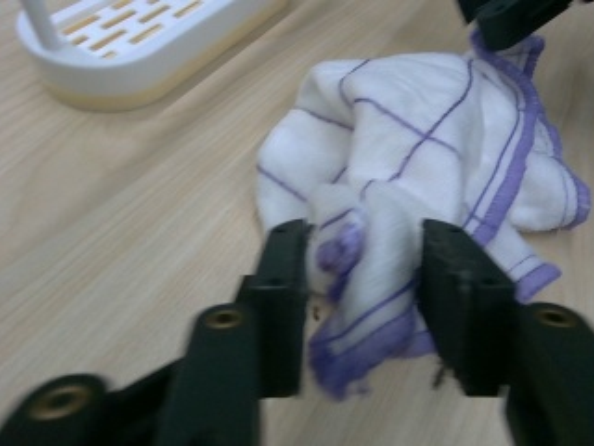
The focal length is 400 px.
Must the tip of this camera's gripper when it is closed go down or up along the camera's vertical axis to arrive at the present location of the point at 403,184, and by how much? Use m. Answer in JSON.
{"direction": "up", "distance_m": 0.018}

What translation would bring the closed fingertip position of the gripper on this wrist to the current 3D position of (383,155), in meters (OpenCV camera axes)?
(0.007, -0.028, 0.008)

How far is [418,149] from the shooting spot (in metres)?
0.120

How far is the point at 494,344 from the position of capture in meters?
0.069

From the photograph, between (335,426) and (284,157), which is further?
(284,157)

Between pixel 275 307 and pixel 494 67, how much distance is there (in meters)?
0.183

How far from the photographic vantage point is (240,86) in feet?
0.706

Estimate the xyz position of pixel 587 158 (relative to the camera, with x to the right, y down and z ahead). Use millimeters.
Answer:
(163, -36, 212)

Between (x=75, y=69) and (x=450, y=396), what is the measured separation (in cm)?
19.7

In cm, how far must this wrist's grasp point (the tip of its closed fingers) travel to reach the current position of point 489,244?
4.7

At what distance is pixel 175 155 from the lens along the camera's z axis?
0.608ft

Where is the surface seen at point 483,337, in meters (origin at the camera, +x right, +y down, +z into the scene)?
(0.033, 0.020, 0.069)

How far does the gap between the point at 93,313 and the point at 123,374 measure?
0.025m

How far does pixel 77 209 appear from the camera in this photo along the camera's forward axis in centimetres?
16.5

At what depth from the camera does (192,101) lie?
0.205m

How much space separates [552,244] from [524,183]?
0.114 ft

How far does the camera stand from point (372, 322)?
86 mm

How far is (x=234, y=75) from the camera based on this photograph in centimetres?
22.0

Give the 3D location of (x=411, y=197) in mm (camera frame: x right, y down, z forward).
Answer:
(31, -7, 106)

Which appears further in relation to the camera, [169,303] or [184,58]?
[184,58]

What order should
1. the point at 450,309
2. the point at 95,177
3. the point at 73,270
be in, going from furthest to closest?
the point at 95,177 > the point at 73,270 > the point at 450,309

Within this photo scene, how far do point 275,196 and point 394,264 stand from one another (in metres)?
0.087

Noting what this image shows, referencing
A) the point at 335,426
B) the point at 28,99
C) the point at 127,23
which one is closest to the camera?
the point at 335,426

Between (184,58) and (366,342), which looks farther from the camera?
(184,58)

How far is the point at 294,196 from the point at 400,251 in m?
0.084

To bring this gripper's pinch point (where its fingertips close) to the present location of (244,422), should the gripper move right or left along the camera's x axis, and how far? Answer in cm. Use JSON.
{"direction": "left", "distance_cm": 2.6}

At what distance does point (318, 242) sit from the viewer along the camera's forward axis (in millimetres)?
94
